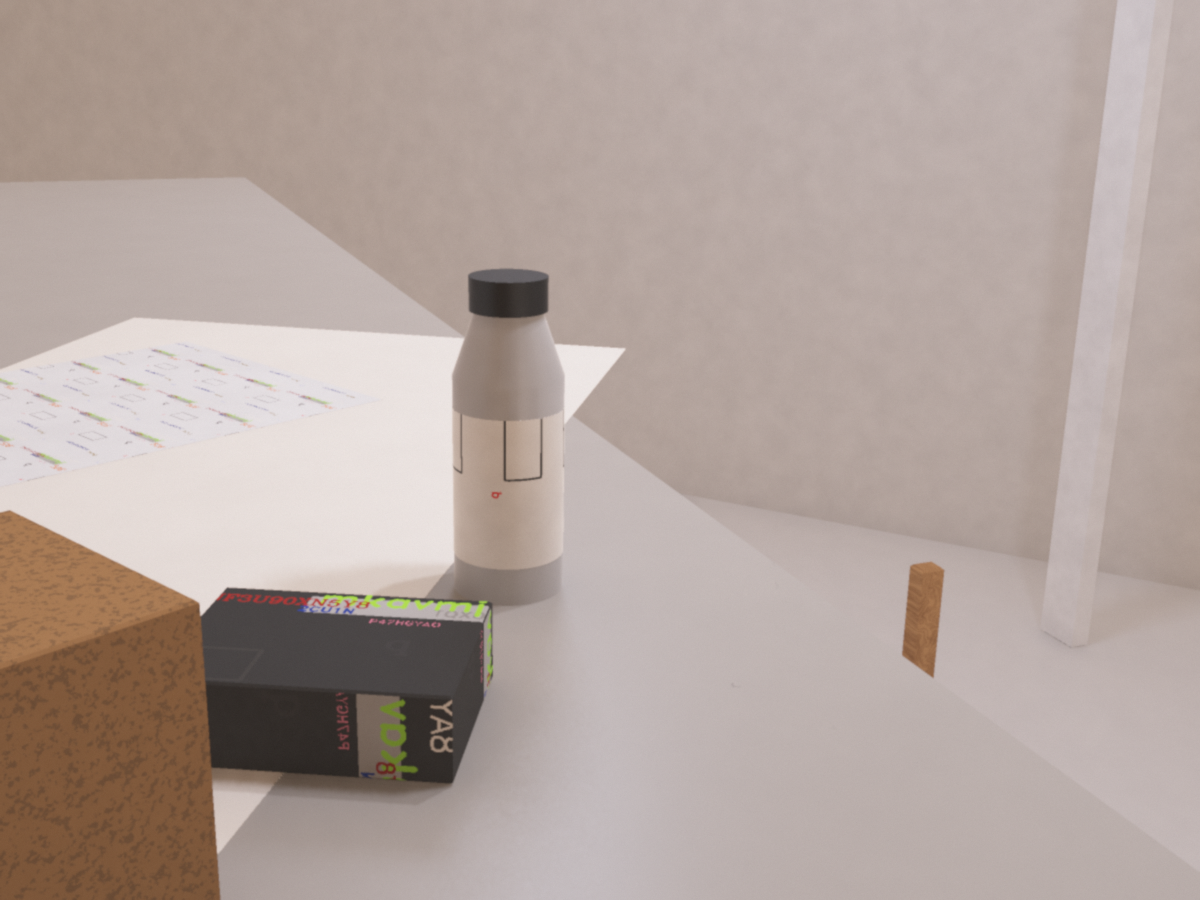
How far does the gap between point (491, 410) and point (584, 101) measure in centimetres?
289.1

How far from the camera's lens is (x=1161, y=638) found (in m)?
2.668

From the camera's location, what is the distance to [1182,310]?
2781mm

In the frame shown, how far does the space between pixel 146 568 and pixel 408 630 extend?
0.172 m

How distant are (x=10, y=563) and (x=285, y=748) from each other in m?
0.109

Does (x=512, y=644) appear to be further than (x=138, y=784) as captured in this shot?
Yes

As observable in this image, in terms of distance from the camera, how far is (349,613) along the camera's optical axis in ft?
1.491

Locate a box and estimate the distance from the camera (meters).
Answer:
(344, 682), 0.407 meters

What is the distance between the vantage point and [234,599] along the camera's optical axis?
0.463 m

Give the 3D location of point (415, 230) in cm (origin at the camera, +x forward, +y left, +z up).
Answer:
(360.9, 47.9, 57.0)

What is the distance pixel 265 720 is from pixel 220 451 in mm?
331

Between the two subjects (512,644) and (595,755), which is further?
(512,644)

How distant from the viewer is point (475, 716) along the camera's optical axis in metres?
0.442

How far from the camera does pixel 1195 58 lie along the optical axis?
265.6 centimetres

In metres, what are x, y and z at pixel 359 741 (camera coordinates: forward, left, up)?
(0.407, 0.070, -0.085)

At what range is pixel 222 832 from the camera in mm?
382

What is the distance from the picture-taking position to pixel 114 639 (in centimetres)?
30.0

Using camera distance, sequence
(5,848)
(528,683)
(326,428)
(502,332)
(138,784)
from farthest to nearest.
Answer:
(326,428) → (502,332) → (528,683) → (138,784) → (5,848)
